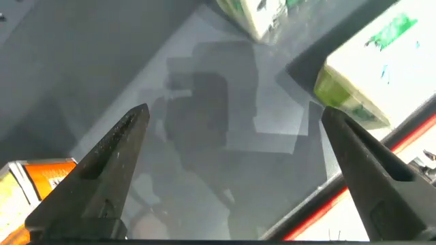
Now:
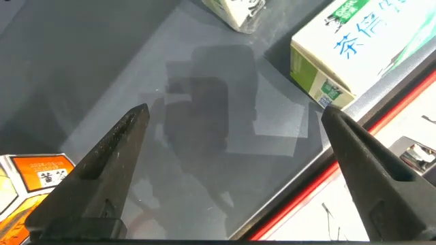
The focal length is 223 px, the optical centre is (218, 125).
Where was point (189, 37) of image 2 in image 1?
[206, 45]
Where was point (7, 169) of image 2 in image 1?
[19, 177]
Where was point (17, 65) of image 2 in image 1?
[26, 65]
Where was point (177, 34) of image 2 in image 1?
[194, 41]
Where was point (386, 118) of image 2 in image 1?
[410, 138]
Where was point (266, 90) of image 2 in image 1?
[285, 104]
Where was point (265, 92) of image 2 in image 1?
[285, 106]
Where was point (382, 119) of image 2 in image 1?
[406, 139]
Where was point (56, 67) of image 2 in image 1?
[66, 69]
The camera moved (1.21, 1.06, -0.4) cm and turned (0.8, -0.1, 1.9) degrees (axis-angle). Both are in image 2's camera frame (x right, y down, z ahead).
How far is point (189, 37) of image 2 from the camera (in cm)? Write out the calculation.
Match in image 1: (206, 45)
Lens distortion: small
With the camera's turn undone = (206, 45) rotated by (-0.8, 0.1, -1.9) degrees = (204, 49)
Parallax in x = 204 - 189 = 15 px
Pixels from centre = 204 - 218 = -14 px
Depth = (focal length × move right - pixels from centre × move ahead) / parallax = (223 × 1.21 - (-14) × (-0.4)) / 15 = (269.83 - 5.6) / 15 = 264.23 / 15 = 17.6 cm
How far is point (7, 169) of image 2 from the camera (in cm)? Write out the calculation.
Match in image 1: (19, 177)
Lens distortion: small
With the camera's turn undone = (19, 177) rotated by (-0.8, 0.1, -1.9) degrees = (21, 187)
Parallax in y = 187 - 169 = 18 px
Pixels from centre = 187 - 125 = 62 px
Depth = (focal length × move down - pixels from centre × move ahead) / parallax = (223 × 1.06 - 62 × (-0.4)) / 18 = (236.38 - (-24.8)) / 18 = 261.18 / 18 = 14.5 cm
